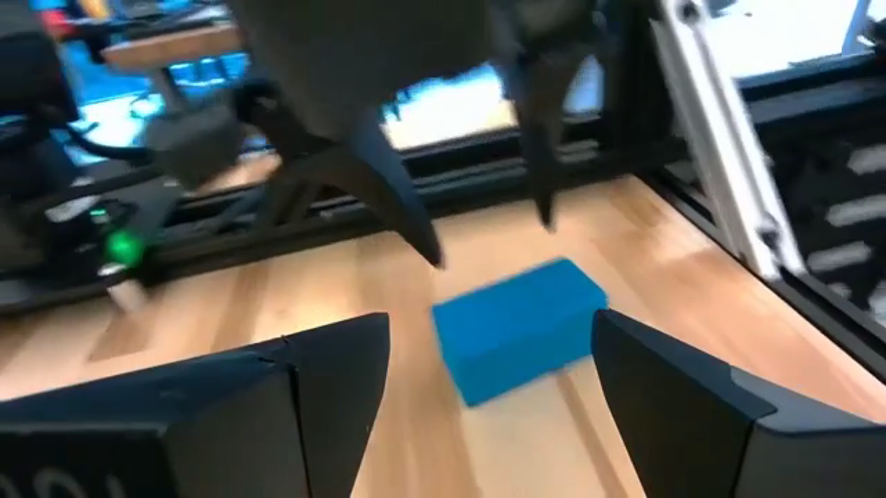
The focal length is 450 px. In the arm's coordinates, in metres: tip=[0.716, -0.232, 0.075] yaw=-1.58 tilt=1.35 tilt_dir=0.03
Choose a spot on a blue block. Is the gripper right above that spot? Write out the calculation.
Blue block: at (515, 325)
Spot straight below the gripper: (508, 466)
Error right in the image ≈ 0.009 m
Error up in the image ≈ 0.033 m
Image right, in the arm's axes = (cos(yaw), sin(yaw)) = (cos(-1.58), sin(-1.58)) = (-0.009, -1.000)
Image up, in the arm's axes = (-sin(yaw), cos(yaw)) = (1.000, -0.009)
Move = error right × image right + error up × image up = 0.009 × (-0.009, -1.000) + 0.033 × (1.000, -0.009) = (0.033, -0.009) m
Goal = tip + move = (0.716, -0.232) + (0.033, -0.009) = (0.749, -0.241) m
Distance to move = √(0.033² + (-0.009)²) = 0.034 m
Lined up (within 0.02 m)? 0.034 ≥ 0.02, so no
